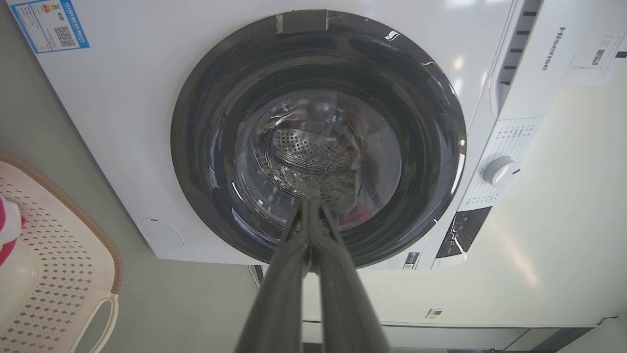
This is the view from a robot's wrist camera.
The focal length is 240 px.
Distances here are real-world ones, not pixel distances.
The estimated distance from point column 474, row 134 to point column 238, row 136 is 38 centimetres.
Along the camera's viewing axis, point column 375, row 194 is 46 centimetres out.
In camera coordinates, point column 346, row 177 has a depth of 47 centimetres.
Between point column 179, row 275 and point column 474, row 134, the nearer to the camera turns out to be point column 474, row 134.
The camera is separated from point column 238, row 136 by 40 centimetres.
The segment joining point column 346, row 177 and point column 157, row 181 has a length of 38 centimetres.
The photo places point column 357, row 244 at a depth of 48 centimetres.
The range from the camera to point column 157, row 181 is 48 centimetres.
